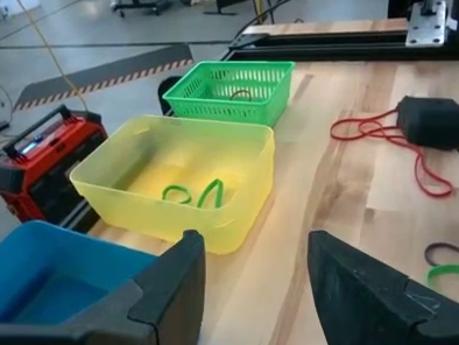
how long is the yellow basket at (164,152)
In inches, please. A rough figure will do. Answer in a sentence.
It comes to about 8 inches.
The blue basket at (53,269) — depth, in inches? A rough figure will do. Tell me briefly.
About 14 inches from the camera.
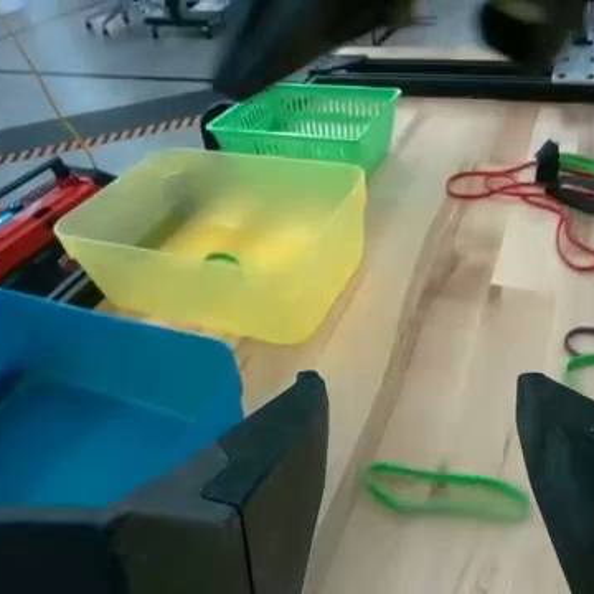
The green basket at (325,122) — depth, in inches? A rough figure will do. Tell me briefly.
About 21 inches from the camera.
